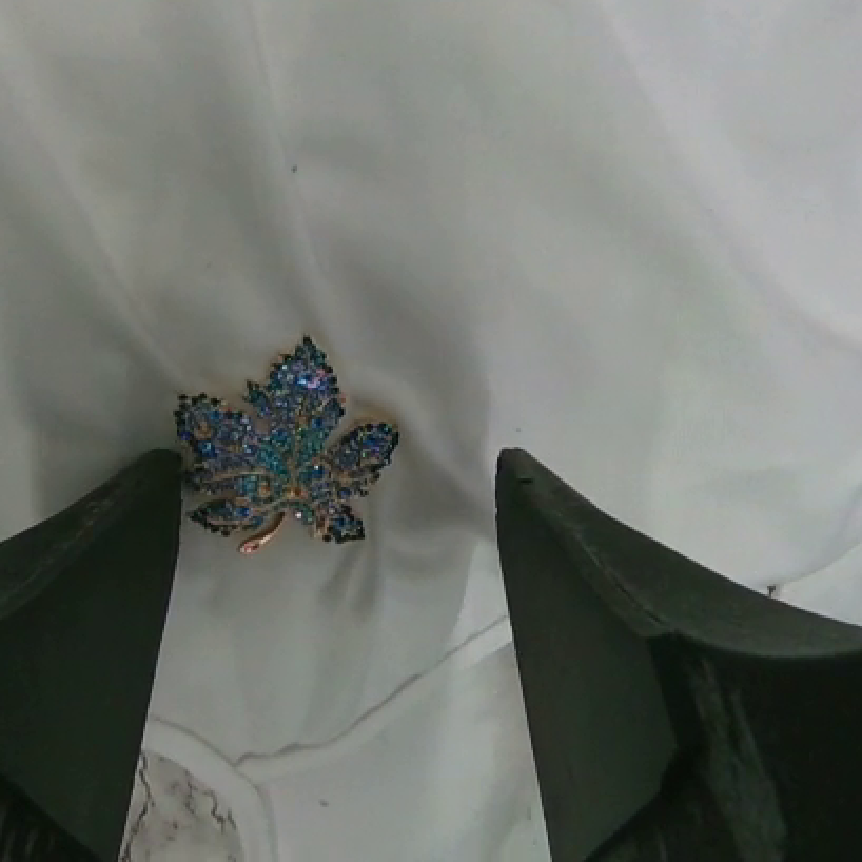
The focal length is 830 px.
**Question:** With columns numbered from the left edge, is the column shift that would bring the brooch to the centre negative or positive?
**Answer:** Positive.

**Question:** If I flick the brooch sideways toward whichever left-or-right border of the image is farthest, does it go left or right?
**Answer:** Right.

